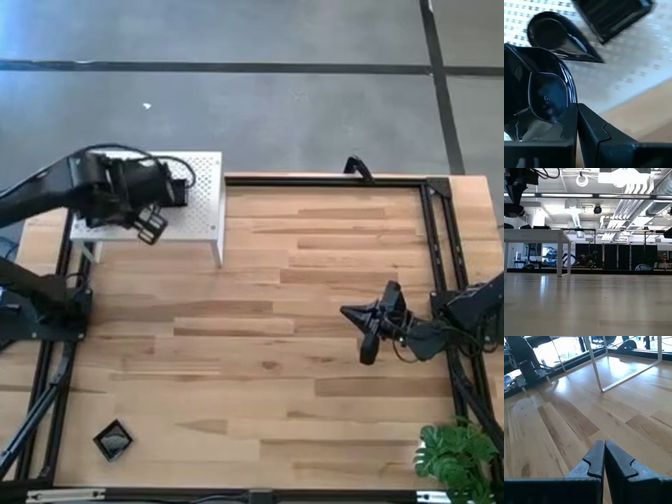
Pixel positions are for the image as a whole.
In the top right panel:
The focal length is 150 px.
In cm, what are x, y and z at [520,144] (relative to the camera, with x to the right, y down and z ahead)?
(-1.5, 1.4, 3.2)

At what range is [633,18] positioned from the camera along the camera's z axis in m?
0.174

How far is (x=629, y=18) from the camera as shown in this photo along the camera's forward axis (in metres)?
0.173

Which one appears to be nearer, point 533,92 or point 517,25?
point 533,92

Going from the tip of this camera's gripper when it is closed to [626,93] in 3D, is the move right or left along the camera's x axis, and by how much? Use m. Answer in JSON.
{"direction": "right", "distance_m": 0.051}

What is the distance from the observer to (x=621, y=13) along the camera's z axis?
17.4cm

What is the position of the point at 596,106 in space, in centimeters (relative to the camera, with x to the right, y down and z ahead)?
(0.9, 2.8, 19.1)

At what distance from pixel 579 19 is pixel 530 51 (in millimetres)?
94

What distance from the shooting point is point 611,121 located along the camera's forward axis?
34.1cm

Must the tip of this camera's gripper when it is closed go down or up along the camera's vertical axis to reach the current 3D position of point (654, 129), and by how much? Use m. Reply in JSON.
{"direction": "down", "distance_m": 0.074}

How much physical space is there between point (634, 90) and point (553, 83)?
0.099 m

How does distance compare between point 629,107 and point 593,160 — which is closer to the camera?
point 593,160

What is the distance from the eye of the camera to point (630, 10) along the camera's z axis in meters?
0.173

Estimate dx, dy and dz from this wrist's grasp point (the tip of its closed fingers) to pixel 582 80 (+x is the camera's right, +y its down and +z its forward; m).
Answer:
(-0.001, -0.024, 0.085)

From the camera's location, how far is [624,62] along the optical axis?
0.187 meters

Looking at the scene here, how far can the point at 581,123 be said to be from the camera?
8.5cm

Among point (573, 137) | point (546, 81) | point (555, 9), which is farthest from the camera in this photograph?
point (555, 9)

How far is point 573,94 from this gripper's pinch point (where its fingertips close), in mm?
19

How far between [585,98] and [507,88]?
0.094 metres

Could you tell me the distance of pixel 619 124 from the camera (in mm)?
339

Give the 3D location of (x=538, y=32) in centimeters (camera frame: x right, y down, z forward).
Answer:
(-6.2, -6.5, 18.4)

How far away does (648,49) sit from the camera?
0.601 ft

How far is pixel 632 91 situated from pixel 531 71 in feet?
0.381

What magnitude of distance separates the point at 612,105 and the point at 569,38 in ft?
0.314

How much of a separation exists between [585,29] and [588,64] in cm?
4.6

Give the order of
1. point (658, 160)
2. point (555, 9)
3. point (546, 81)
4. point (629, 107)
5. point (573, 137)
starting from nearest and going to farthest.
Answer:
point (658, 160), point (573, 137), point (546, 81), point (555, 9), point (629, 107)

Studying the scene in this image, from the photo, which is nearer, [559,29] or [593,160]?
[593,160]
